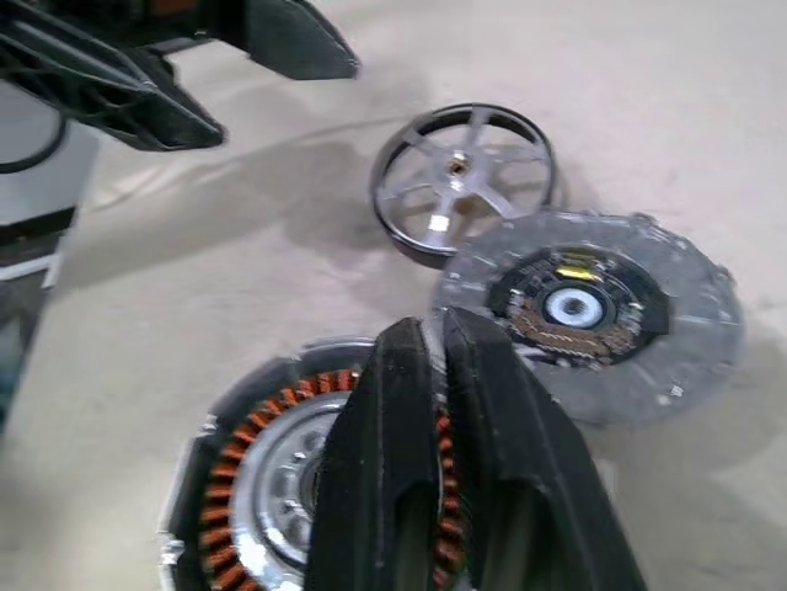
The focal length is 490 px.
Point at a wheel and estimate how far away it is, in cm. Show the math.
Location: (446, 179)
Opposite edges: (380, 220), (539, 129)
Span in pixels = sqrt((539 - 380)^2 + (220 - 129)^2) = 183 px
Actual span ≈ 8.3 cm
Distance from the camera = focal length * actual span / span in pixels = 490 * 8.3 / 183 = 22.2 cm
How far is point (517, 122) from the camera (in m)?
0.22
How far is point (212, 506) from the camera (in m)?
0.14
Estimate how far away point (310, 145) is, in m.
0.29
